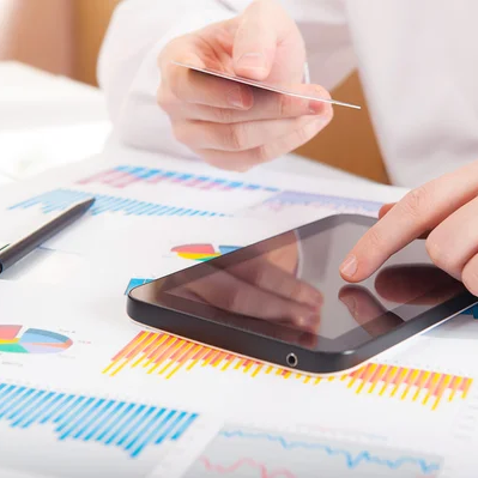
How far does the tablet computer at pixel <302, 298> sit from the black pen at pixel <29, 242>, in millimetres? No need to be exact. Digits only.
155
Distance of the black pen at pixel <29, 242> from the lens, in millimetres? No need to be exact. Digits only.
605
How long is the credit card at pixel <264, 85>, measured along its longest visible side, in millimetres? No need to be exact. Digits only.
90
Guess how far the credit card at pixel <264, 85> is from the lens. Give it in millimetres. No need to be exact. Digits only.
587
